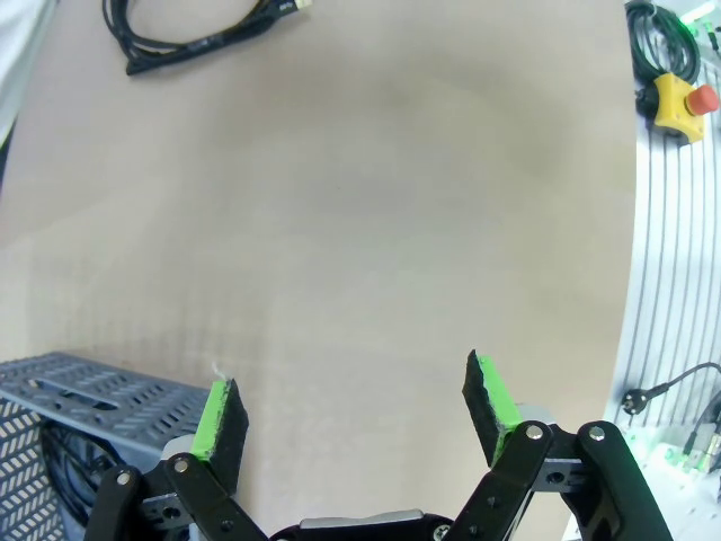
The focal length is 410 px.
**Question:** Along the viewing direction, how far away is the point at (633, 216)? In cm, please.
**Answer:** 30.0 cm

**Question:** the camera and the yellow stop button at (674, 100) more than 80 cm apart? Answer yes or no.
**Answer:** no

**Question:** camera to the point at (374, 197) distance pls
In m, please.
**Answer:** 0.295 m

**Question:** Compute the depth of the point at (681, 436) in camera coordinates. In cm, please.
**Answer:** 43.7 cm

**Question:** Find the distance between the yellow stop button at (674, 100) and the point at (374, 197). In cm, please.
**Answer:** 44.4 cm

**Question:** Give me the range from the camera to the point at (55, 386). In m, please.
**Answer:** 0.214 m

